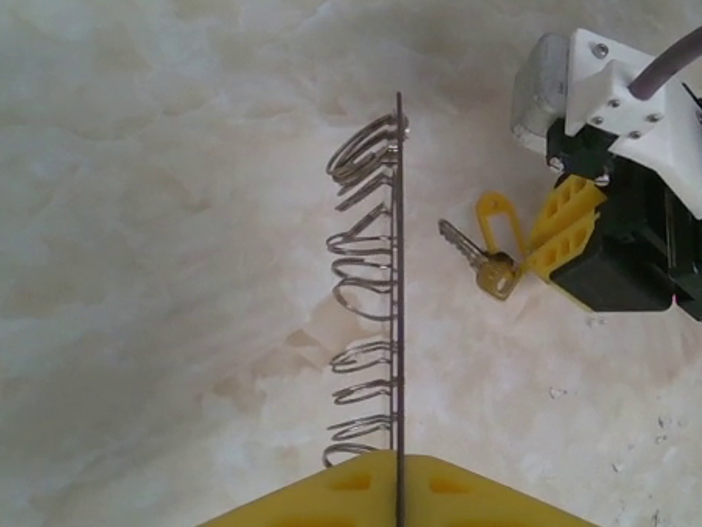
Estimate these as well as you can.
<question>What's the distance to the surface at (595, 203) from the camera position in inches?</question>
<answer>10.5</answer>
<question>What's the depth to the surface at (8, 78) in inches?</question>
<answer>9.8</answer>
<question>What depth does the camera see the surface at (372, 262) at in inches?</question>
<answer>11.5</answer>
